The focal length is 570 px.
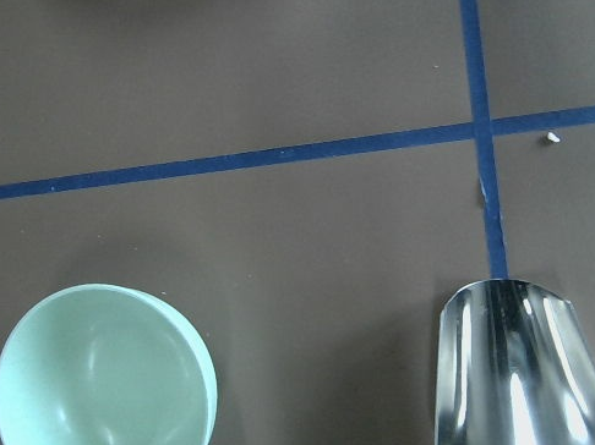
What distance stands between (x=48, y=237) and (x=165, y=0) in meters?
0.181

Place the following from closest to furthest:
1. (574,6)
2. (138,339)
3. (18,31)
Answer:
(574,6), (138,339), (18,31)

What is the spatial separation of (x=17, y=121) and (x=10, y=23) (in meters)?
0.070

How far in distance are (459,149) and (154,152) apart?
19.7 cm

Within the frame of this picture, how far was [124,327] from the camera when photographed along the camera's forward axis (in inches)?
14.79

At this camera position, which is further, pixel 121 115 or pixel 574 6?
pixel 121 115

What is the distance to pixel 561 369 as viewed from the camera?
306mm

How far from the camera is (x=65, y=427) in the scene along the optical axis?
37.2cm

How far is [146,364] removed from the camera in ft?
1.233

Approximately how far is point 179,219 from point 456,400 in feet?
0.670

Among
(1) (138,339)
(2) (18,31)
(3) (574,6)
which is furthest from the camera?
(2) (18,31)

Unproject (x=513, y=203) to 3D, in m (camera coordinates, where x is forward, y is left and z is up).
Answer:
(0.330, -0.128, 0.011)

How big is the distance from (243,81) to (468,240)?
0.174 m

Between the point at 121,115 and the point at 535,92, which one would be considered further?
the point at 121,115

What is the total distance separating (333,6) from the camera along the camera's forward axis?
0.353 meters

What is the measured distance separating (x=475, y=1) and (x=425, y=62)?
46mm

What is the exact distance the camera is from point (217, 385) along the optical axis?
1.220ft

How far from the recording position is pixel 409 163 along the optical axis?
343mm

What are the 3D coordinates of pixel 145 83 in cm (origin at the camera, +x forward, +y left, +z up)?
(38.1, 10.2, 9.3)

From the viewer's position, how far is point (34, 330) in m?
0.346

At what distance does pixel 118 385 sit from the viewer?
0.378 metres

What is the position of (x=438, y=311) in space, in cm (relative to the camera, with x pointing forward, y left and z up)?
(34.0, -8.5, -5.4)

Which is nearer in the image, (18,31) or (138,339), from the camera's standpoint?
(138,339)
